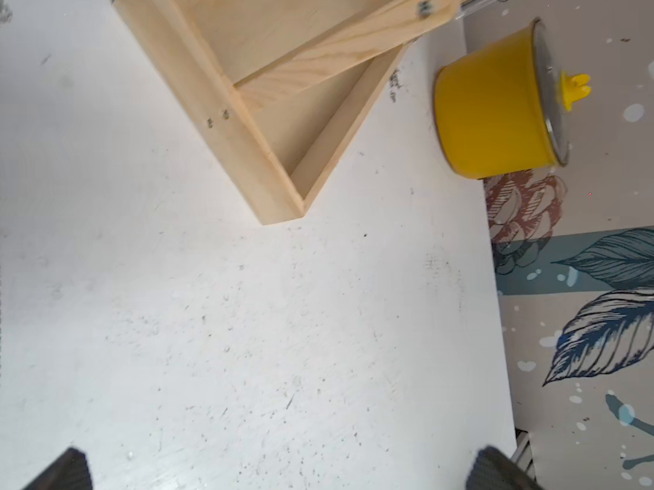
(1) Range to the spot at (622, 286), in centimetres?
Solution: Around 63.4 cm.
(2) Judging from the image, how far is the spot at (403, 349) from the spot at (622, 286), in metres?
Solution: Around 0.416 m.
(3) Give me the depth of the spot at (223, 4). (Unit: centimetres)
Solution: Around 26.4 cm.
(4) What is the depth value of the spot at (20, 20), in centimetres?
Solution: Around 16.2 cm.
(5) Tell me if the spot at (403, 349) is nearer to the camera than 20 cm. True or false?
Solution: False.
